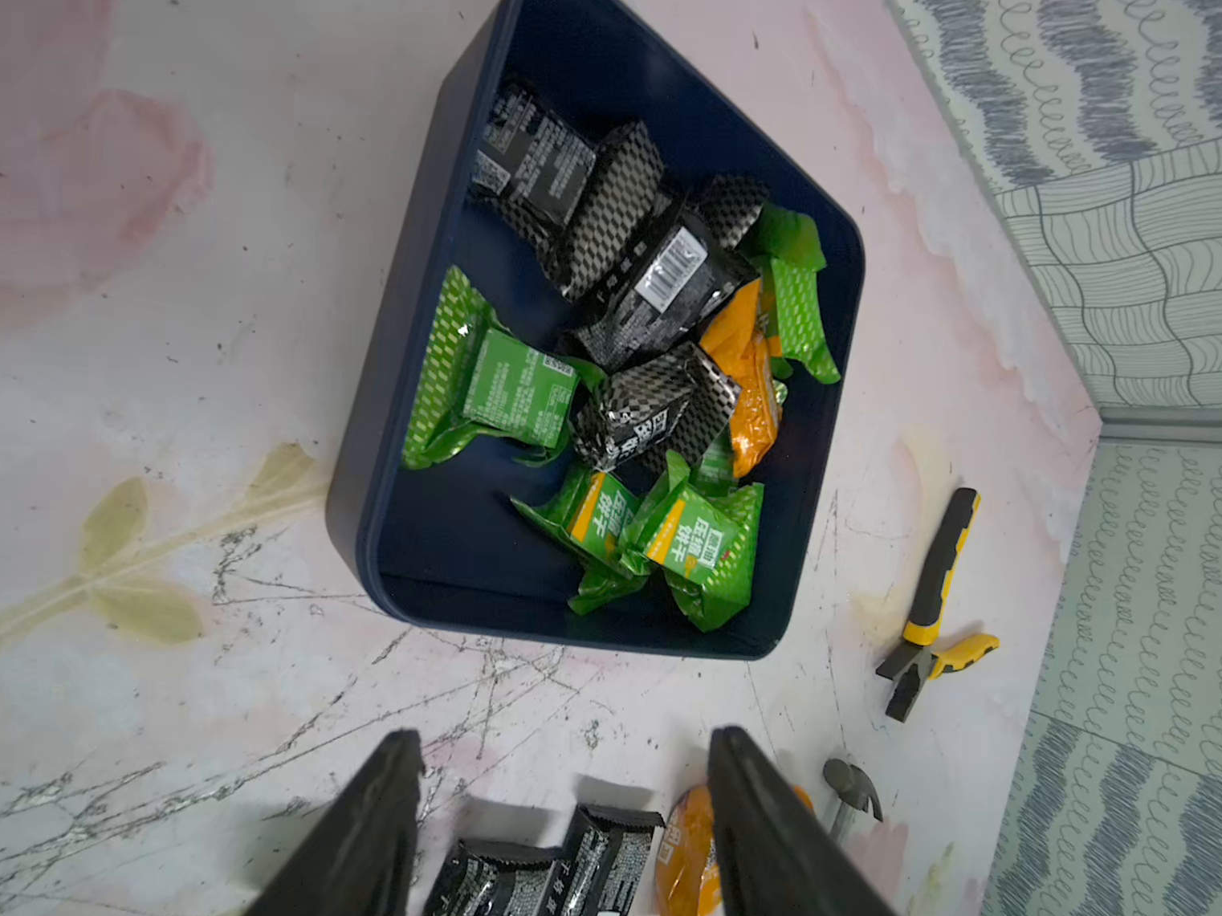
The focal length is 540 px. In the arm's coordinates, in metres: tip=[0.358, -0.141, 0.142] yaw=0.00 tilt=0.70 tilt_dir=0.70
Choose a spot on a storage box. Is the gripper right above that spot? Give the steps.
Storage box: at (450, 563)
Spot straight below the gripper: (382, 591)
Error right in the picture ≈ 0.026 m
Error up in the picture ≈ 0.007 m
Picture right, in the arm's axes = (cos(yaw), sin(yaw)) = (cos(0.00), sin(0.00)) = (1.000, 0.000)
Picture up, in the arm's axes = (-sin(yaw), cos(yaw)) = (0.000, 1.000)
Move = error right × picture right + error up × picture up = 0.026 × (1.000, 0.000) + 0.007 × (0.000, 1.000) = (0.026, 0.007) m
New position = tip + move = (0.358, -0.141) + (0.026, 0.007) = (0.384, -0.134) m
Distance to move = √(0.026² + 0.007²) = 0.027 m
Lined up (within 0.02 m)? 0.027 ≥ 0.02, so no
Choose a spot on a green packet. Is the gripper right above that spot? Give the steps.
Green packet: at (589, 510)
Spot straight below the gripper: (382, 591)
Error right in the picture ≈ 0.074 m
Error up in the picture ≈ 0.026 m
Picture right, in the arm's axes = (cos(yaw), sin(yaw)) = (cos(0.00), sin(0.00)) = (1.000, 0.000)
Picture up, in the arm's axes = (-sin(yaw), cos(yaw)) = (0.000, 1.000)
Move = error right × picture right + error up × picture up = 0.074 × (1.000, 0.000) + 0.026 × (0.000, 1.000) = (0.074, 0.026) m
New position = tip + move = (0.358, -0.141) + (0.074, 0.026) = (0.432, -0.115) m
Distance to move = √(0.074² + 0.026²) = 0.078 m
Lined up (within 0.02 m)? 0.078 ≥ 0.02, so no
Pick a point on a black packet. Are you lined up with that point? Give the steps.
Black packet: at (493, 881)
Spot straight below the gripper: (382, 591)
Error right in the picture ≈ 0.038 m
Error up in the picture ≈ -0.111 m
Picture right, in the arm's axes = (cos(yaw), sin(yaw)) = (cos(0.00), sin(0.00)) = (1.000, 0.000)
Picture up, in the arm's axes = (-sin(yaw), cos(yaw)) = (0.000, 1.000)
Move = error right × picture right + error up × picture up = 0.038 × (1.000, 0.000) + (-0.111) × (0.000, 1.000) = (0.038, -0.111) m
New position = tip + move = (0.358, -0.141) + (0.038, -0.111) = (0.396, -0.252) m
Distance to move = √(0.038² + (-0.111)²) = 0.117 m
Lined up (within 0.02 m)? 0.117 ≥ 0.02, so no
